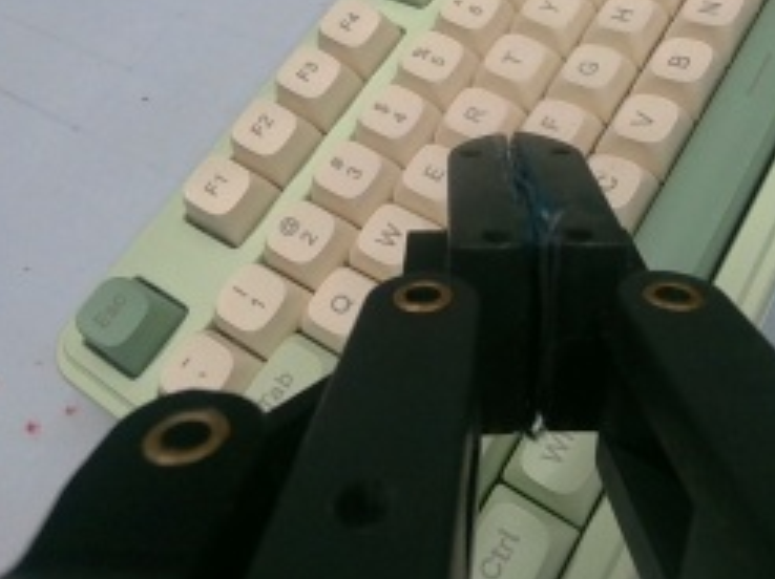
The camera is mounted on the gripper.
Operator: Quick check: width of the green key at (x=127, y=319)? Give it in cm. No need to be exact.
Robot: 2
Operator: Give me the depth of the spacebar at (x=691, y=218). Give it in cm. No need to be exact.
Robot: 15
